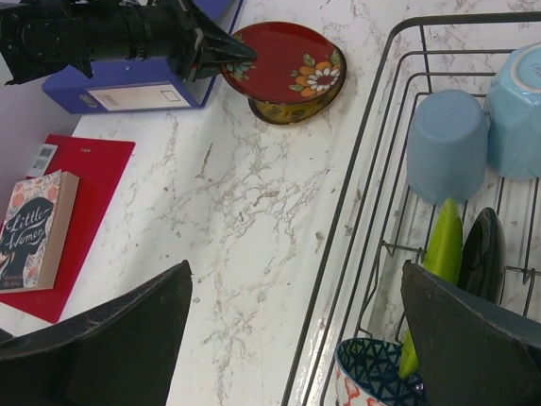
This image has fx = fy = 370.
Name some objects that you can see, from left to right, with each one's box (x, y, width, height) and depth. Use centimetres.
red folder: [0, 135, 135, 188]; 64.2 cm
green utensil: [399, 199, 64, 180]; 26.2 cm
light blue cup: [407, 90, 82, 116]; 30.3 cm
black utensil: [457, 208, 49, 97]; 25.9 cm

